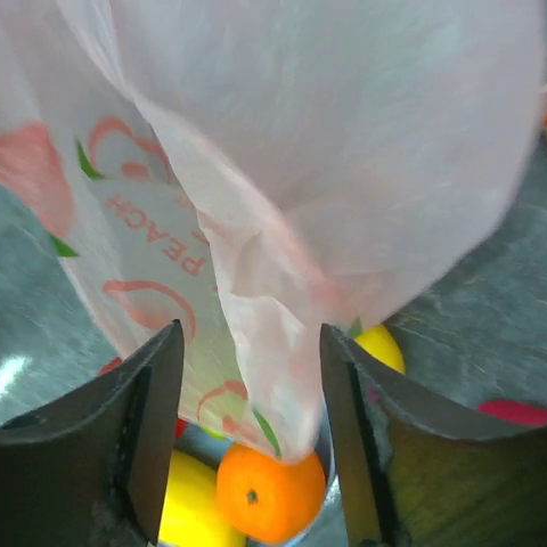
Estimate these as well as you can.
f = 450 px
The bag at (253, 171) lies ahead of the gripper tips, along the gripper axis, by 14.3 cm.
